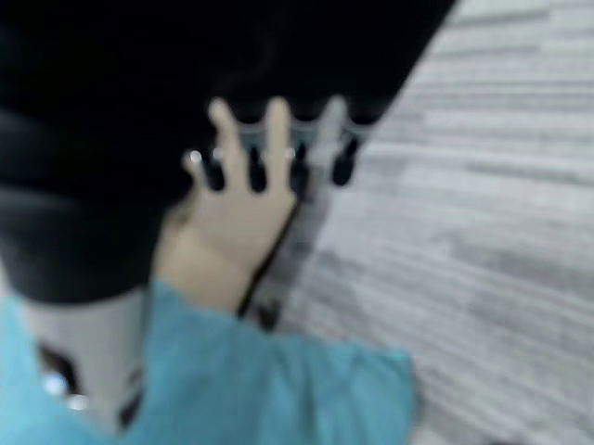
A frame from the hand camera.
From the camera's viewpoint, the closer of the point at (82, 235) and the point at (119, 374) is the point at (82, 235).
The point at (277, 30) has a depth from the camera of 5.6 centimetres.
Along the camera's viewing axis, the point at (71, 237) is 6.1 centimetres out.
The distance separating the point at (271, 55) and the point at (71, 237) is roughly 5.6 centimetres.
Measured from the camera, the point at (154, 253) is 8.1 centimetres away.
Measured from the camera, the point at (271, 55) is 6.1 centimetres away.
In this image, the depth of the point at (133, 265) is roughly 7.1 centimetres.
The estimated distance from the point at (154, 253) to the point at (277, 30) is 6.1 centimetres.
